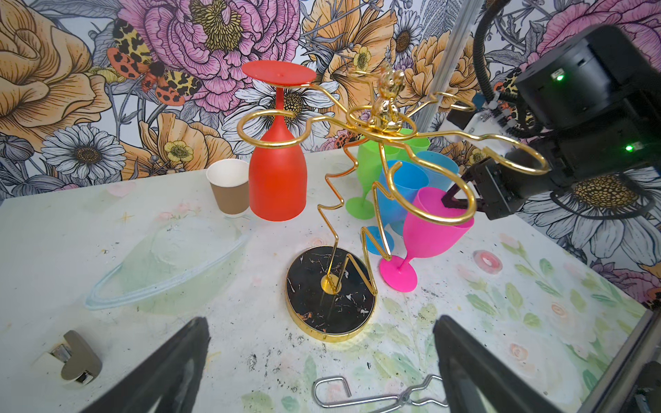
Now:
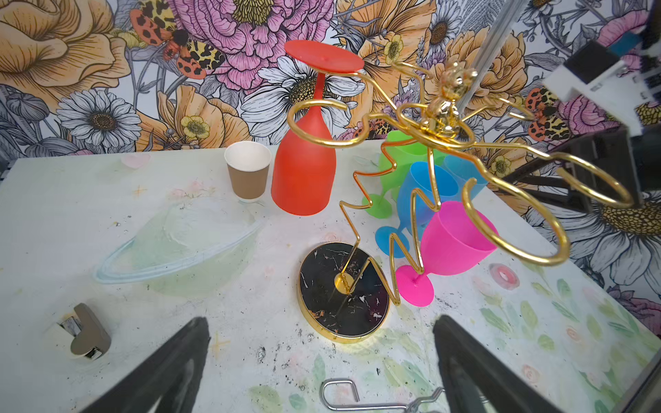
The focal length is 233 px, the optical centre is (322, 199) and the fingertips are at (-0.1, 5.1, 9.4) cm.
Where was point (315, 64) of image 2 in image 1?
[270, 80]
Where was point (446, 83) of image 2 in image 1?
[382, 85]
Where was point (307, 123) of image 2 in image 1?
[273, 134]
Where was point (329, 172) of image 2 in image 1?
[301, 178]
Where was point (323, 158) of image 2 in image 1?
[293, 166]
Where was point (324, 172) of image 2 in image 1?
[296, 179]
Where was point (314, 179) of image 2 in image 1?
[288, 186]
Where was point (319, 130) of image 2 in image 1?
[286, 140]
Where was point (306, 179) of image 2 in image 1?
[280, 187]
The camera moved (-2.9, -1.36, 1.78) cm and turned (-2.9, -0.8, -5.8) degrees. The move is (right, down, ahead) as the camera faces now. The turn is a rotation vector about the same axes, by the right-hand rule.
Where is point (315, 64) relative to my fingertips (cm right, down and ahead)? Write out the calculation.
Same point in image 1: (270, 80)
Lens distortion: small
With the camera's turn undone = (270, 80) rotated by (2.9, 0.8, 5.8) degrees = (285, 60)
Parallax in x = 285 - 315 = -30 px
Pixels from centre = 285 - 322 = -37 px
Depth = (focal length · move right - pixels from centre · move ahead) / parallax = (233 · (-2.9) - (-37) · 1.78) / (-30) = (-675.7 - (-65.86)) / (-30) = -609.84 / (-30) = 20.3 cm
Right of the camera ≈ -0.6 cm
Down from the camera ≈ -11.0 cm
From the fingertips = (right, down, depth) - fingertips = (-0.6, -11.0, 20.3) - (-0.1, 5.1, 9.4) = (-0.5, -16.1, 10.9) cm
Would closing now pinch that exact spot? no
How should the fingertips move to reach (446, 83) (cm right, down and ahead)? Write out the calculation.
Same point in image 1: (382, 85)
Lens distortion: small
With the camera's turn undone = (382, 85) rotated by (2.9, 0.8, 5.8) degrees = (399, 77)
Parallax in x = 399 - 446 = -47 px
Pixels from centre = 399 - 322 = 77 px
Depth = (focal length · move right - pixels from centre · move ahead) / parallax = (233 · (-2.9) - 77 · 1.78) / (-47) = (-675.7 - 137.06) / (-47) = -812.76 / (-47) = 17.3 cm
Right of the camera ≈ 9.3 cm
Down from the camera ≈ -8.0 cm
From the fingertips = (right, down, depth) - fingertips = (9.3, -8.0, 17.3) - (-0.1, 5.1, 9.4) = (9.4, -13.1, 7.9) cm
Would closing now pinch that exact spot? no
